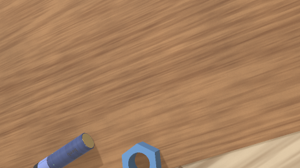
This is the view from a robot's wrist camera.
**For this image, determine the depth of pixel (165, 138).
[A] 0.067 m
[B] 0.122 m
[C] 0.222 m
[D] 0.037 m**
C

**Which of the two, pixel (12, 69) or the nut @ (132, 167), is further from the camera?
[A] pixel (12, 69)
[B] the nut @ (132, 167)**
A

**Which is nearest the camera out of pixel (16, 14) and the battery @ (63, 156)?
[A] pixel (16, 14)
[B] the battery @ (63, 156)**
B

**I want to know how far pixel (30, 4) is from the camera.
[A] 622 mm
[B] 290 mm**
B

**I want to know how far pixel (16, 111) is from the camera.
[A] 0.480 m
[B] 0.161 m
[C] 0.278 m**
C

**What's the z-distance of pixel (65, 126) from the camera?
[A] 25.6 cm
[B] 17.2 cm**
A

